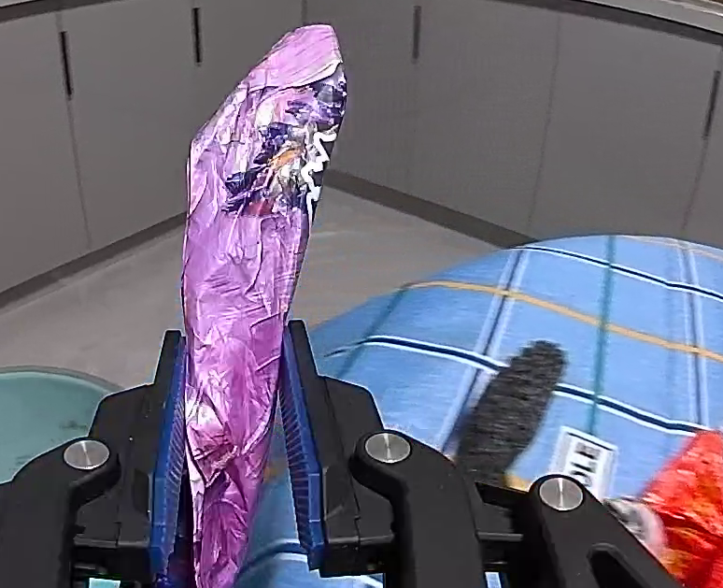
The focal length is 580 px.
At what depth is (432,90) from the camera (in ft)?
5.08

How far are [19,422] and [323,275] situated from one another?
3.936ft

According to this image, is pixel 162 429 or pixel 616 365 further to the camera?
pixel 616 365

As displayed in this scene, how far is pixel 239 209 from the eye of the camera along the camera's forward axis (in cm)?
12.3

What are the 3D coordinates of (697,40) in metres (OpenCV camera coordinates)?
(0.816, -0.521, 1.083)

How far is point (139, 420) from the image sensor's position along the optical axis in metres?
0.09

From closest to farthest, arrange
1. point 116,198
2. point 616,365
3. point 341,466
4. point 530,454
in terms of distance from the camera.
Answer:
point 341,466 → point 530,454 → point 616,365 → point 116,198

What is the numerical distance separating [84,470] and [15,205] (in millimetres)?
1296

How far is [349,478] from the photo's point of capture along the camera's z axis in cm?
8.2

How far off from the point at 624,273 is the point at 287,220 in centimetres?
40.4

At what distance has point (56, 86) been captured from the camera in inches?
42.44

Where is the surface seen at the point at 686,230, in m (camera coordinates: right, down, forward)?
(0.844, -0.121, 1.310)

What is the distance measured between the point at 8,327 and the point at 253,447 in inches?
53.57

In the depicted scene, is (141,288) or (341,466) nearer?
(341,466)

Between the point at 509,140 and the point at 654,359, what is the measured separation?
1226mm

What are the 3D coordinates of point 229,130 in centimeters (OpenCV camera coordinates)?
(-3.1, -3.9, 13.1)

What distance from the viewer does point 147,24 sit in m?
1.21

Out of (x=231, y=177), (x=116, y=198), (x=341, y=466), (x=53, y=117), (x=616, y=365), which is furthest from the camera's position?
(x=116, y=198)

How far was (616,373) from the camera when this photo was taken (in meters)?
0.35

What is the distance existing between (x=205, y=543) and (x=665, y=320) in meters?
0.40

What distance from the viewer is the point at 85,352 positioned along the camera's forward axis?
1181 millimetres

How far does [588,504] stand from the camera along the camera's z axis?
0.08 meters
